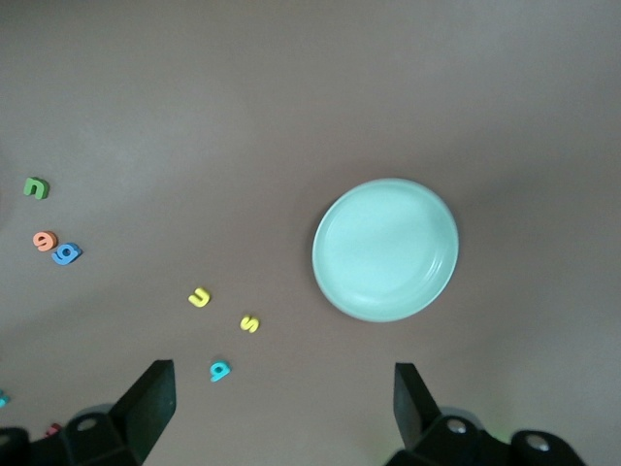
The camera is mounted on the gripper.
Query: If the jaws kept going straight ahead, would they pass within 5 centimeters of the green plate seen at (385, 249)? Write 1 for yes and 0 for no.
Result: 0
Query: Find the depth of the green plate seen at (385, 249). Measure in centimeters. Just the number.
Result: 52.6
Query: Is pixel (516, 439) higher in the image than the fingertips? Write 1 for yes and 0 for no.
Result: 0
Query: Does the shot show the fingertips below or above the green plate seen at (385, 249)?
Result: below
